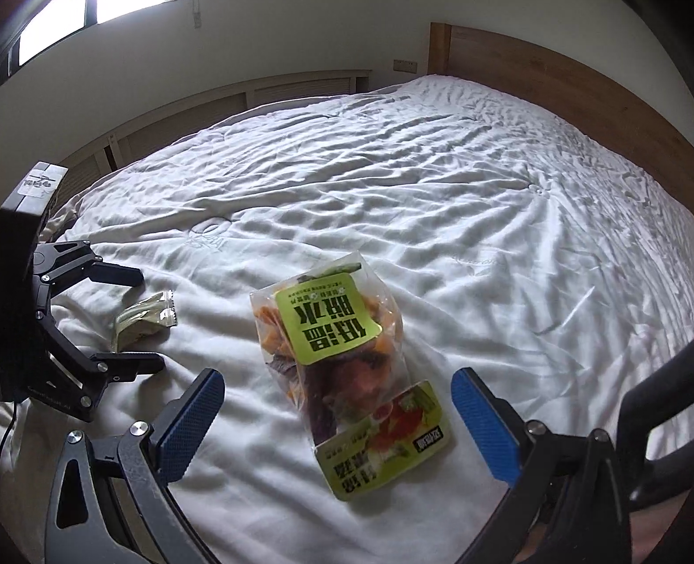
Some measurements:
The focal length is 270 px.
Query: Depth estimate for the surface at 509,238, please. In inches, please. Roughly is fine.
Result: 10 inches
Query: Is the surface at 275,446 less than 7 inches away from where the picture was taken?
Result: yes
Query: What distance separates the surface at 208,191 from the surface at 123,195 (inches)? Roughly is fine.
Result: 7 inches
